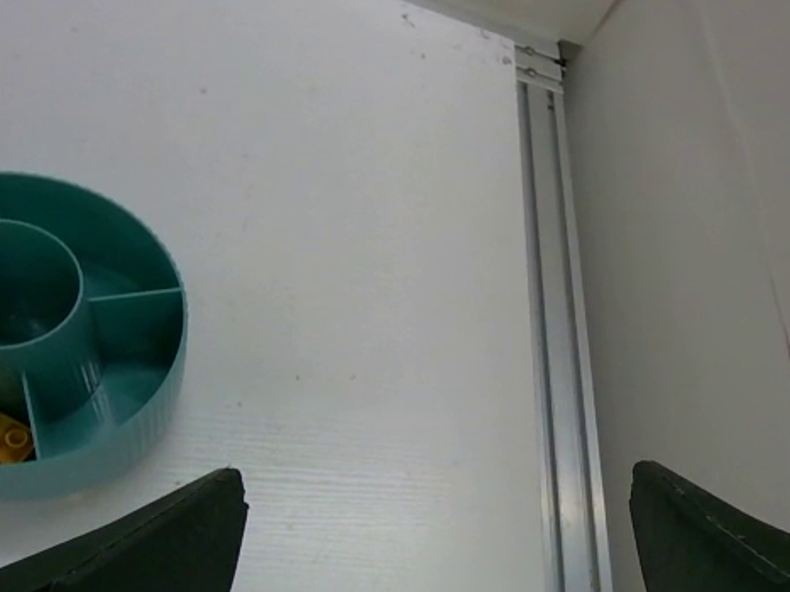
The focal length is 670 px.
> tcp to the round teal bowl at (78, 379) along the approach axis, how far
134 millimeters
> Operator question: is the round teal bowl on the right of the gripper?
no
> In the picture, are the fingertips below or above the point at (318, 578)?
above
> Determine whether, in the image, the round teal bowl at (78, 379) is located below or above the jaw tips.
above
